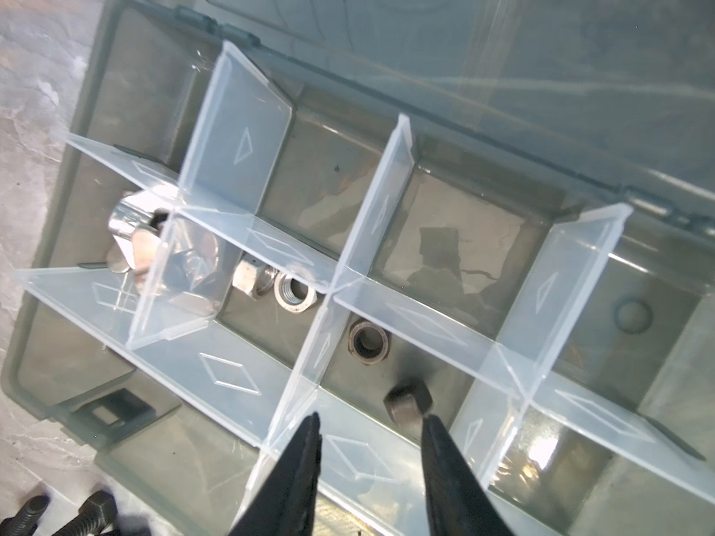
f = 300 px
| depth order point (131, 304) vs point (596, 373) - farther | point (131, 304) |
| depth order point (326, 20) vs point (622, 106) - farther | point (326, 20) |
| depth order point (337, 515) vs point (498, 237) - farther | point (337, 515) |
| point (344, 210) depth value | 6.4 in |
| point (326, 20) / point (344, 210) distance | 3.8 in |
